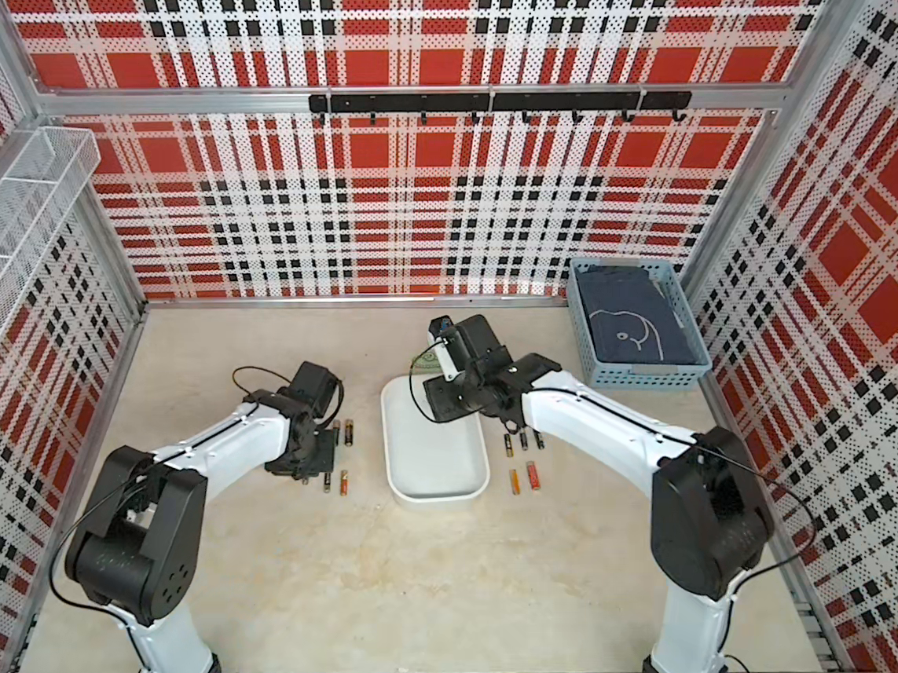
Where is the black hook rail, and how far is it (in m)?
(575, 102), 0.903 m
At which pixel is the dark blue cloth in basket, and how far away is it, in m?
(631, 316), 1.096 m
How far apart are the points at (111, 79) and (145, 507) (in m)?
0.714
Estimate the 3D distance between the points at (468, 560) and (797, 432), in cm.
57.8
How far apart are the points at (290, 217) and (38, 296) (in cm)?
46.1
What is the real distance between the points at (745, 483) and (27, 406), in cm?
97.5
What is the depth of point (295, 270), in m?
1.248
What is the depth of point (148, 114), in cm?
95.4
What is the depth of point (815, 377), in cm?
89.4
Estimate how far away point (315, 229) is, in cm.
115.7
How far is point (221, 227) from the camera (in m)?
1.151
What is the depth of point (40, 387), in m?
0.945
